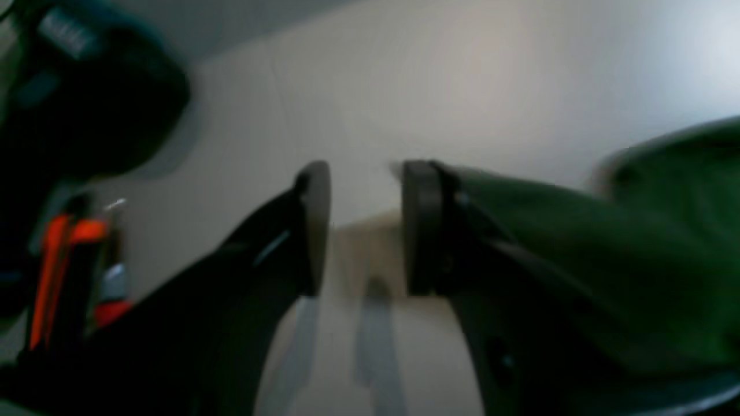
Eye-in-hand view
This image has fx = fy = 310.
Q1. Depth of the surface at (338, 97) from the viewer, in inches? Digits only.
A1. 7.8

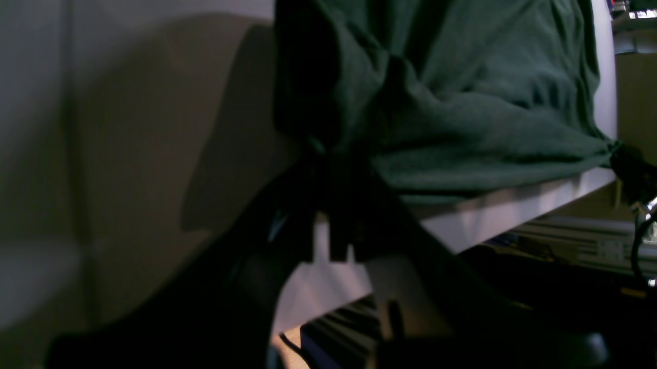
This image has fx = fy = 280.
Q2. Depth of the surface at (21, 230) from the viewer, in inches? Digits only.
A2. 2.6

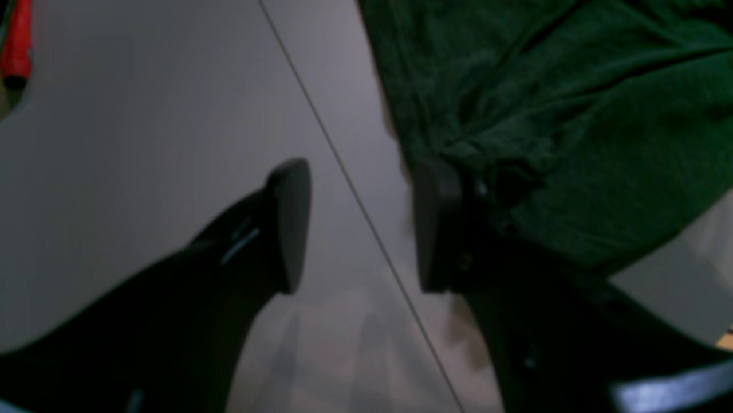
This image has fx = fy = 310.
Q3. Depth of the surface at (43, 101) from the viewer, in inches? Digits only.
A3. 7.5

